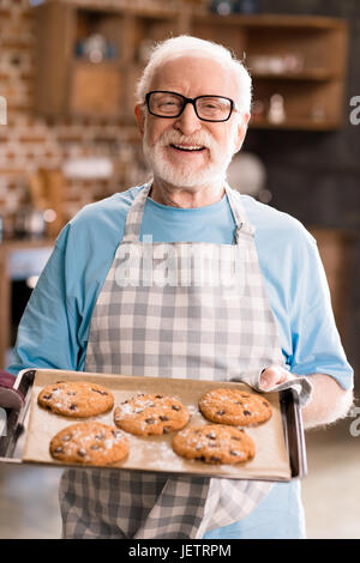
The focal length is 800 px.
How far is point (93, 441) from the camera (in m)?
1.442
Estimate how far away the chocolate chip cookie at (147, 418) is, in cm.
156.2
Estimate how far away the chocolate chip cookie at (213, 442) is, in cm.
145.1
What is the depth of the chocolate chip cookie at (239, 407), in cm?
155.3
